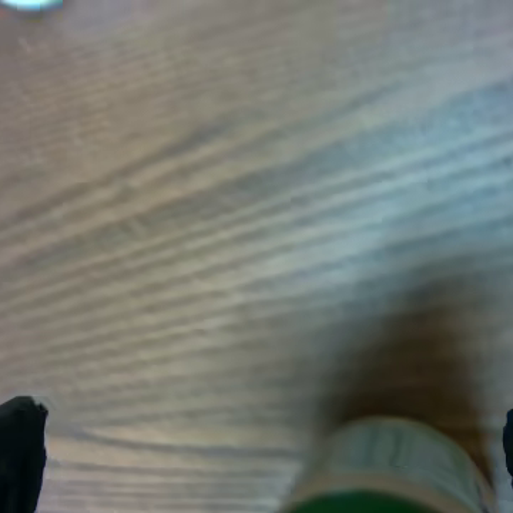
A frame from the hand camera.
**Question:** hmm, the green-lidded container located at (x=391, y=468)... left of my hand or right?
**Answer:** right

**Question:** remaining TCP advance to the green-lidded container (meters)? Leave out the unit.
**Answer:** 0.011

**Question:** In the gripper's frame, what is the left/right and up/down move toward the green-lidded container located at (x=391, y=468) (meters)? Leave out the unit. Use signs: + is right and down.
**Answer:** [0.026, 0.025]

